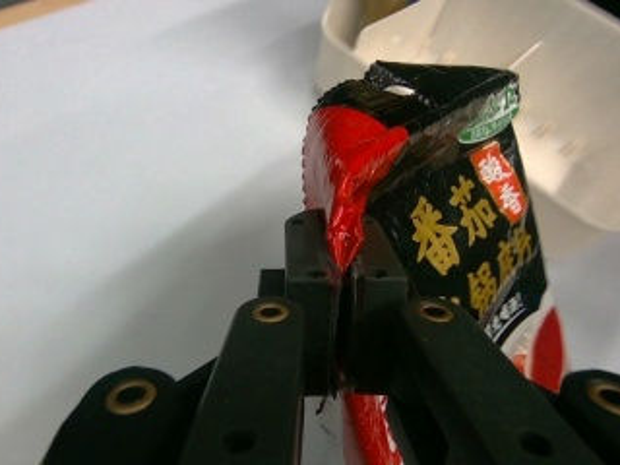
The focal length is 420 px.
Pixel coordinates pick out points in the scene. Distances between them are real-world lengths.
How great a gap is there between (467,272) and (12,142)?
247 mm

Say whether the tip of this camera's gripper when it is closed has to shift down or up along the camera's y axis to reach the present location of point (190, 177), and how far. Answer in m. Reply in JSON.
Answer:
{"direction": "up", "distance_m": 0.040}

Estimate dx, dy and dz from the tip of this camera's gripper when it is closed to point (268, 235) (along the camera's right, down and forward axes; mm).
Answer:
(-28, -6, 126)

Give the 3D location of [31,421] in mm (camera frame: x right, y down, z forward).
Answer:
(-113, 77, 164)

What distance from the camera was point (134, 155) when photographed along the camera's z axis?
0.805 feet

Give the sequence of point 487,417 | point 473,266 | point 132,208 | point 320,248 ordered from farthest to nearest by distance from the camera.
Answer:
point 132,208 → point 473,266 → point 320,248 → point 487,417

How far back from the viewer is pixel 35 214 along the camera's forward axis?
21.1 cm

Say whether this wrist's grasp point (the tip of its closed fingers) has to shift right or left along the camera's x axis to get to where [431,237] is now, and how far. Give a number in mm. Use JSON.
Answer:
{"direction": "right", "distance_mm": 32}

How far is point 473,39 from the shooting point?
339 mm

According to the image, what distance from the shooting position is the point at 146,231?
0.727ft

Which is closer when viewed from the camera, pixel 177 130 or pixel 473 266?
pixel 473 266

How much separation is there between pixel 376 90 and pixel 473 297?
2.82 inches

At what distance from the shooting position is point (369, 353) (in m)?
0.082

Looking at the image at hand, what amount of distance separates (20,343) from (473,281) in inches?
7.35

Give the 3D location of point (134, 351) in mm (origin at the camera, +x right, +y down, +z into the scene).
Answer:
(-80, 55, 188)

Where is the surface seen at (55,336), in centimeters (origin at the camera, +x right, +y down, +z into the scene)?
(-11.5, 4.7, 18.2)

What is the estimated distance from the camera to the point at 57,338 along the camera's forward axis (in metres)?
0.182

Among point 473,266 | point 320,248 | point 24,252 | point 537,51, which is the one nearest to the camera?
point 320,248

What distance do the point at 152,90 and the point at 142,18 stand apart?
81 mm

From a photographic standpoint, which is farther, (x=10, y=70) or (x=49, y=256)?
(x=10, y=70)

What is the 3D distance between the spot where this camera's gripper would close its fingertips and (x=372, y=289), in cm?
3.6

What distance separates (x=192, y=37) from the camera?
0.317 metres

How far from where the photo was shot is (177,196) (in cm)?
23.8

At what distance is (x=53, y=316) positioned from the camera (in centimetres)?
18.6

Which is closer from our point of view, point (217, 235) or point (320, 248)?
point (320, 248)

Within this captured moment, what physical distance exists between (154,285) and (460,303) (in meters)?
0.146

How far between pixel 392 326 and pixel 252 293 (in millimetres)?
149
